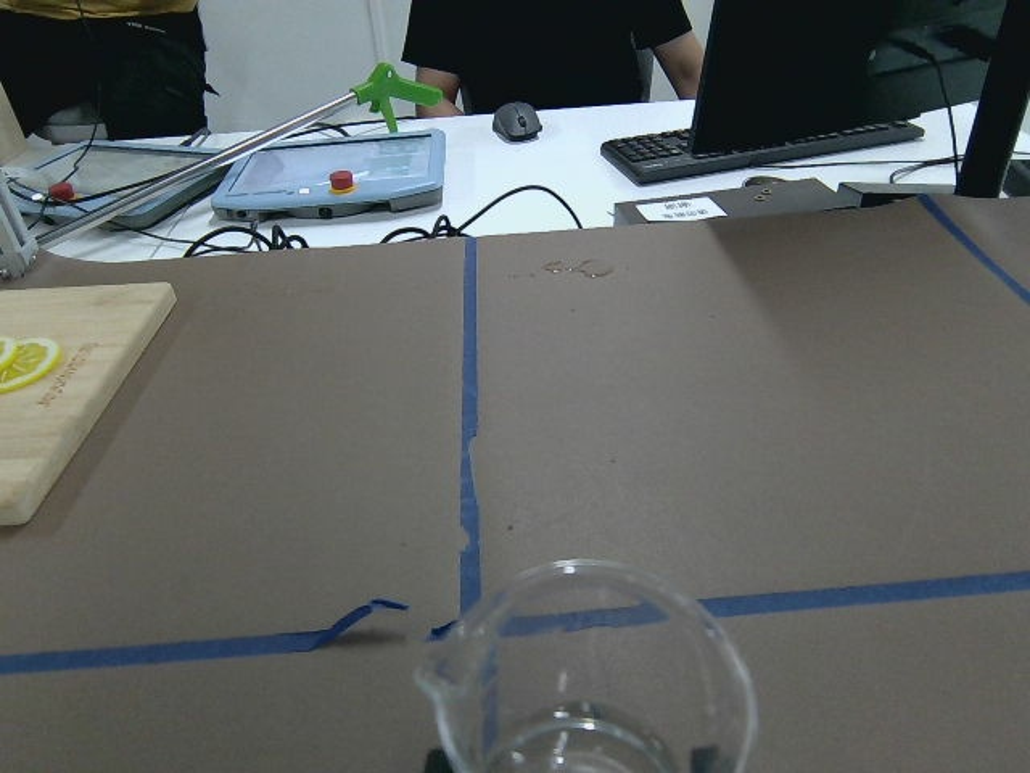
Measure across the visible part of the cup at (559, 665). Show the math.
Real size ≈ 13.4 cm
Opposite edges: (420, 665), (744, 665)
Size in pixels = 744 − 420 = 324 px
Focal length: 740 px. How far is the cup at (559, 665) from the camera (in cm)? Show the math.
Depth = focal length × real size ÷ size in pixels = 740 × 13.4 ÷ 324 = 30.6 cm
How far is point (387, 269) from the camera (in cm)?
61.1
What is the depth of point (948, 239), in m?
0.61
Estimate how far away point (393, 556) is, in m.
0.37
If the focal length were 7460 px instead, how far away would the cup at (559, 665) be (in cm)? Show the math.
Depth = focal length × real size ÷ size in pixels = 7460 × 13.4 ÷ 324 = 308.5 cm
